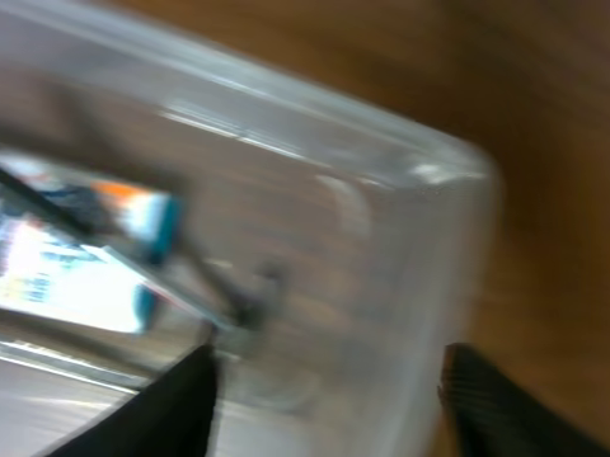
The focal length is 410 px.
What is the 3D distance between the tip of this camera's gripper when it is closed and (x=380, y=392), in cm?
18.8

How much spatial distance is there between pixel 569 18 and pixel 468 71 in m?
0.083

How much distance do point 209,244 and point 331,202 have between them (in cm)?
7.7

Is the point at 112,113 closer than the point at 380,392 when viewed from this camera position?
Yes

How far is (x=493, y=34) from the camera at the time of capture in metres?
0.259

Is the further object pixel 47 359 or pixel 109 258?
pixel 47 359

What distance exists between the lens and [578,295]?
10.70 inches

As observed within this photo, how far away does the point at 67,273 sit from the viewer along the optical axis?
217 millimetres

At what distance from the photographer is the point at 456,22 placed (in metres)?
0.256

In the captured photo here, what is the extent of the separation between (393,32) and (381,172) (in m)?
0.087

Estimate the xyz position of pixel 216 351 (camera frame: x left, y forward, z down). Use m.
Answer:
(0.053, 0.252, 0.074)

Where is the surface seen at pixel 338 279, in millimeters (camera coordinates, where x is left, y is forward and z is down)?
(-21, 257, 32)

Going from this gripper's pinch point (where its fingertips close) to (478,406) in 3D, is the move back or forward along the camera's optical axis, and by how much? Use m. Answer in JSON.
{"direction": "back", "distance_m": 0.022}

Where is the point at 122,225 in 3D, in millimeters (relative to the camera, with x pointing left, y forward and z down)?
(94, 218, -2)

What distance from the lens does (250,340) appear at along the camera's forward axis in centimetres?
25.4

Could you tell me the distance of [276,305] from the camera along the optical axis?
25.4cm

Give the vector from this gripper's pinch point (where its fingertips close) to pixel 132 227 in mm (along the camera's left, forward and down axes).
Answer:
(95, 125, -35)

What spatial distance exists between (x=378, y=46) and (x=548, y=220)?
161 millimetres

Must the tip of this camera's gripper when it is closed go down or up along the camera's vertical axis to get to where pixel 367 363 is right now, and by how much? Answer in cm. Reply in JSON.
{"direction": "down", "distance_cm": 5.2}

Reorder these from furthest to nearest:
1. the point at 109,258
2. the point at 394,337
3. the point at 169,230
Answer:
the point at 394,337, the point at 169,230, the point at 109,258

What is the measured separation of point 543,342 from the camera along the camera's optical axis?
27.1 centimetres

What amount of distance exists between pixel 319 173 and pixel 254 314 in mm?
94

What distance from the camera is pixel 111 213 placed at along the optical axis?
21.7cm

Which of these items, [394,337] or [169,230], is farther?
[394,337]

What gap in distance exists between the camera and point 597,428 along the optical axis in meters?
0.278

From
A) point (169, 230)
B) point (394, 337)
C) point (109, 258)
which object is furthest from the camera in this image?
point (394, 337)

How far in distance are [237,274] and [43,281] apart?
3.86 inches
